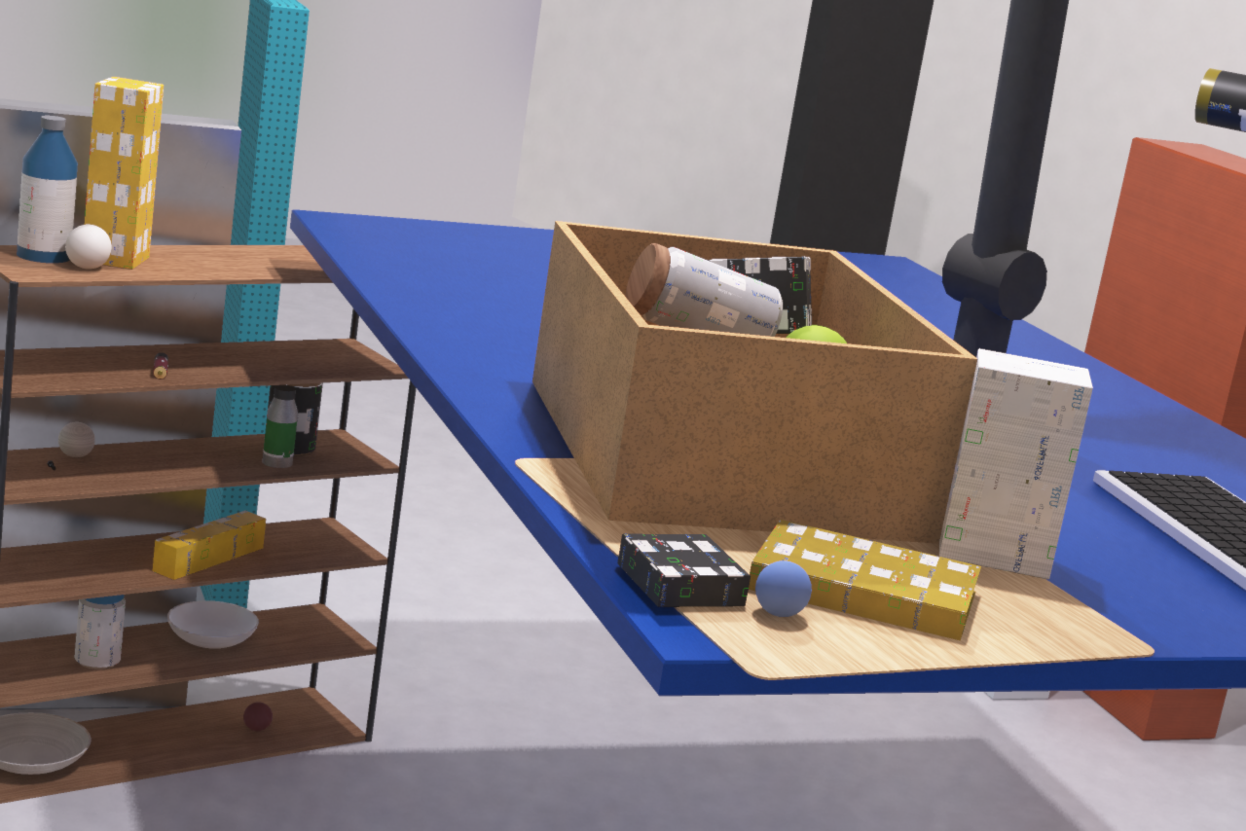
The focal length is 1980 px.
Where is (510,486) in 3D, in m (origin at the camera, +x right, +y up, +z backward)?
(-0.099, -0.062, -1.748)

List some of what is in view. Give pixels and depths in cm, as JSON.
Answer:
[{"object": "box", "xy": [683, 570], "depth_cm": 150.6}]

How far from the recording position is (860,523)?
67.65 inches

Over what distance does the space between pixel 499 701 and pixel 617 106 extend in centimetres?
359.7

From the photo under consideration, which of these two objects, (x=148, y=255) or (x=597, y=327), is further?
(x=148, y=255)

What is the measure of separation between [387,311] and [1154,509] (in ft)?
2.851

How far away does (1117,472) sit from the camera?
199.0 cm

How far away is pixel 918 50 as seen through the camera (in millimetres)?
4001

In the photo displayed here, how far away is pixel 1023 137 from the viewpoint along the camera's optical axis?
6.756 ft

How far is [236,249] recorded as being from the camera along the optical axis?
2.762m

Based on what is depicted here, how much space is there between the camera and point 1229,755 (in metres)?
3.411

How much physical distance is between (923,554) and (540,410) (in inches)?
18.63

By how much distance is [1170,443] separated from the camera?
7.213 ft

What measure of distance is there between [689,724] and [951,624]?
1.718 m

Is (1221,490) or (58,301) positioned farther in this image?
(58,301)

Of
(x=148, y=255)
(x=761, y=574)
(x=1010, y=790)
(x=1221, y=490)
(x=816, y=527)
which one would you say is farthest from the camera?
(x=1010, y=790)

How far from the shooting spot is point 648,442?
165.4cm

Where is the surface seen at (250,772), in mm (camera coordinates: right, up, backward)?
(-532, -510, -2829)
